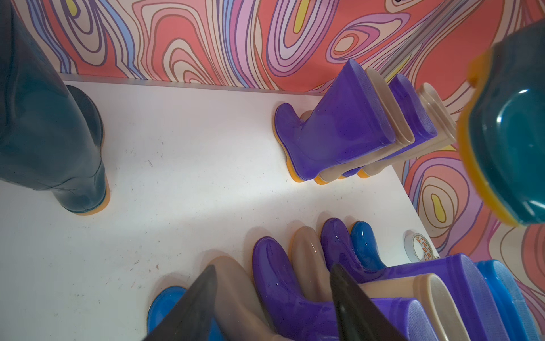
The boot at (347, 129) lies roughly 33.7 cm from the fingertips.
